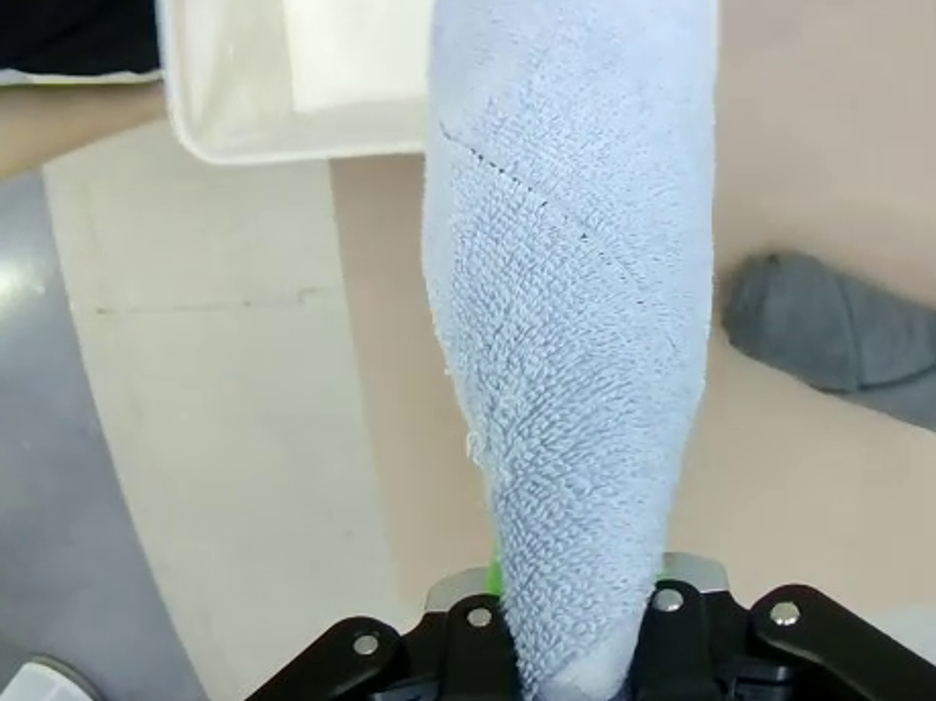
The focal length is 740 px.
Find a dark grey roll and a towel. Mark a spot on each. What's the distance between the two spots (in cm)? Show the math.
Dark grey roll: at (869, 347), depth ≈ 43.3 cm
Towel: at (574, 27), depth ≈ 12.7 cm
Difference in the image plane ≈ 23.7 cm
Depth difference = 43.3 - 12.7 = 30.6 cm
Straight-line distance = sqrt(difference in the image plane^2 + depth difference^2) = sqrt(23.7^2 + 30.6^2) = 38.7 cm
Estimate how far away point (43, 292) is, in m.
1.609
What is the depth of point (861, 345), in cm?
43.4
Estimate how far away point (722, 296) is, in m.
0.507
